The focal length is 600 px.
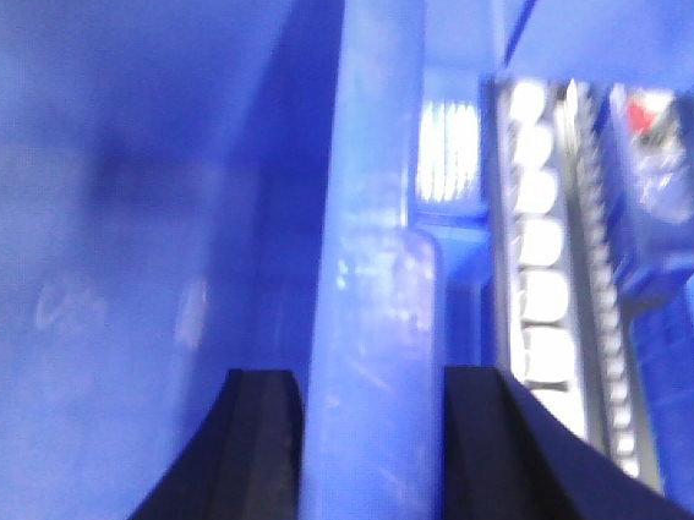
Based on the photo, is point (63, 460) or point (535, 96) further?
point (535, 96)

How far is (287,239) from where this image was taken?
303 millimetres

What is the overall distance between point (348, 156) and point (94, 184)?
8.07 inches

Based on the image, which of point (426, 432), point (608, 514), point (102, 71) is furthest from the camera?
point (102, 71)

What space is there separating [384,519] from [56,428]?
20.6 centimetres

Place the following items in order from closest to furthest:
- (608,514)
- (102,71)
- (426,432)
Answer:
(608,514), (426,432), (102,71)

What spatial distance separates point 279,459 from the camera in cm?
9.3

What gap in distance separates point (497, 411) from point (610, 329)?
91.0cm

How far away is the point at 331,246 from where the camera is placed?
121 millimetres

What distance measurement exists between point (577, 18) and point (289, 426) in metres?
0.344

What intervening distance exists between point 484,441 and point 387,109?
0.078 m

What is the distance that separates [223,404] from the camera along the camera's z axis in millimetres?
103

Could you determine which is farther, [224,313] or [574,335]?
[574,335]

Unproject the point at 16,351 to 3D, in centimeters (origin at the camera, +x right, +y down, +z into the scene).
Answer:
(-14.2, 4.0, 26.7)

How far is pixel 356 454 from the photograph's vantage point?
10.0cm

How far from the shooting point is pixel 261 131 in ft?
0.900

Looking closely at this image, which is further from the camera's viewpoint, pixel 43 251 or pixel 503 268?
pixel 503 268

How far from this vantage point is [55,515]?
24.6 centimetres

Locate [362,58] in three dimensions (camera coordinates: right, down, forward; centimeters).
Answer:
(0.4, -4.9, 14.5)

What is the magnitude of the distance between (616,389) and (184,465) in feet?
3.016

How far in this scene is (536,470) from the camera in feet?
0.278

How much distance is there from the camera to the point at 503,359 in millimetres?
355

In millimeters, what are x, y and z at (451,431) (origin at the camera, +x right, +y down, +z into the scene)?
(17, 28, 99)
